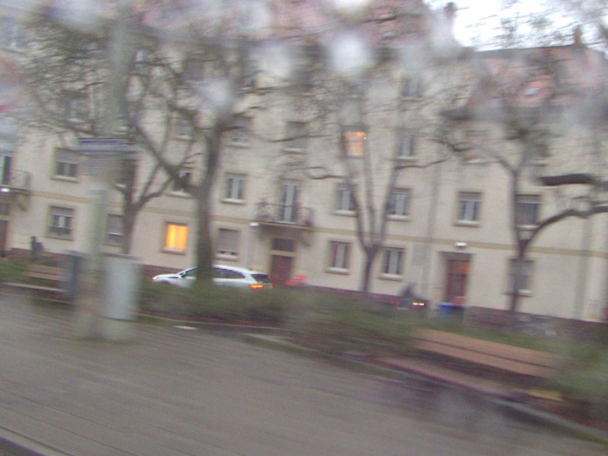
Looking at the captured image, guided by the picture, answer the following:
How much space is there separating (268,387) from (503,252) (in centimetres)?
2338

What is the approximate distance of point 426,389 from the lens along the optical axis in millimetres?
7711

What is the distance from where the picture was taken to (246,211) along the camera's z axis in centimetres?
3439

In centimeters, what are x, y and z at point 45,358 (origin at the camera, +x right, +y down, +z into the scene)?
(-317, 158, 792)

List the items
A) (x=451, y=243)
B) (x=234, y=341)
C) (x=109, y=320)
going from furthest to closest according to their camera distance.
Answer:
(x=451, y=243), (x=234, y=341), (x=109, y=320)

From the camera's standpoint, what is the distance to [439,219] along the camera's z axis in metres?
30.4

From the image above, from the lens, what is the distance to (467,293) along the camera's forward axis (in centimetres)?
2965

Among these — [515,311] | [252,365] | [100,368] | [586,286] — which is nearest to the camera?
[100,368]

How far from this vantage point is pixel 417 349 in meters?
8.64

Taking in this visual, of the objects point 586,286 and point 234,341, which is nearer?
point 234,341

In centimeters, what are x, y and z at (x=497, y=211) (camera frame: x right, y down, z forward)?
(943, -85, 2885)

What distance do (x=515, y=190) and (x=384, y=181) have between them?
918cm

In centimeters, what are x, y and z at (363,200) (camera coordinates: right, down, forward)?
(318, -142, 3240)

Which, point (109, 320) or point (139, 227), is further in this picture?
point (139, 227)

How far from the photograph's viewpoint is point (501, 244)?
93.5 feet

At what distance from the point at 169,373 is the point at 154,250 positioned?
28011 millimetres

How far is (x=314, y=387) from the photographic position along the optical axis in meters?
7.49

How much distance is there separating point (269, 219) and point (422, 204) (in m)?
8.48

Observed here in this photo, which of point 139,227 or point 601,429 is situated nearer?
point 601,429

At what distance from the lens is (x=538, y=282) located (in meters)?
27.2

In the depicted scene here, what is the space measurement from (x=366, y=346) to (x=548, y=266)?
20532 mm

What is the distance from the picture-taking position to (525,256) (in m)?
23.9

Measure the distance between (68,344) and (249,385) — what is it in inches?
129
